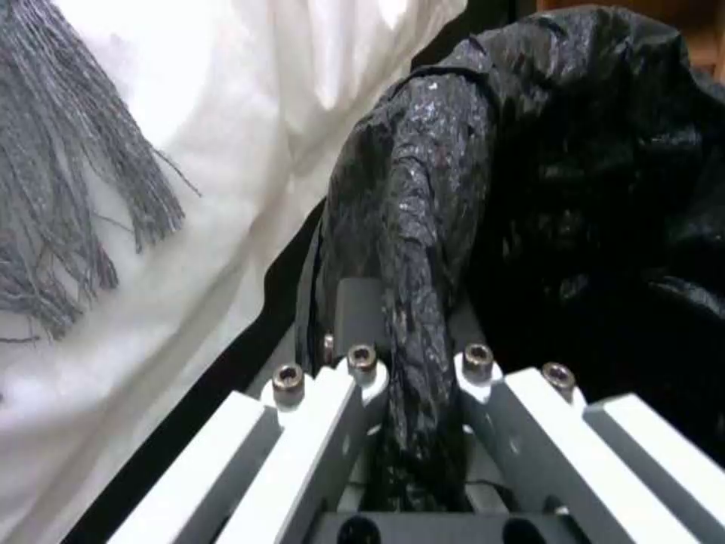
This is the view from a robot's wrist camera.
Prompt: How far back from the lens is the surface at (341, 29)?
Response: 31.8 cm

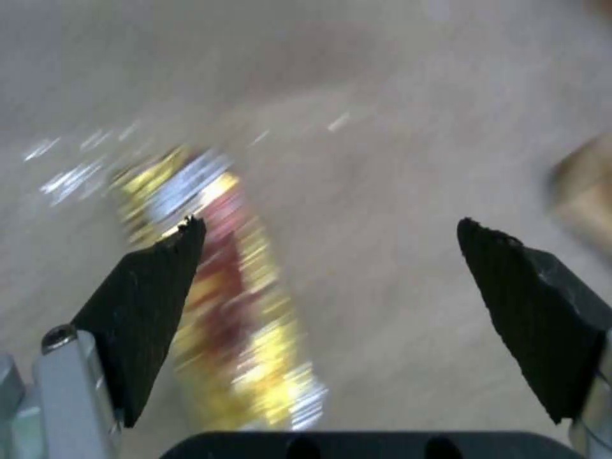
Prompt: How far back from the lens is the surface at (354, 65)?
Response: 38.0 cm

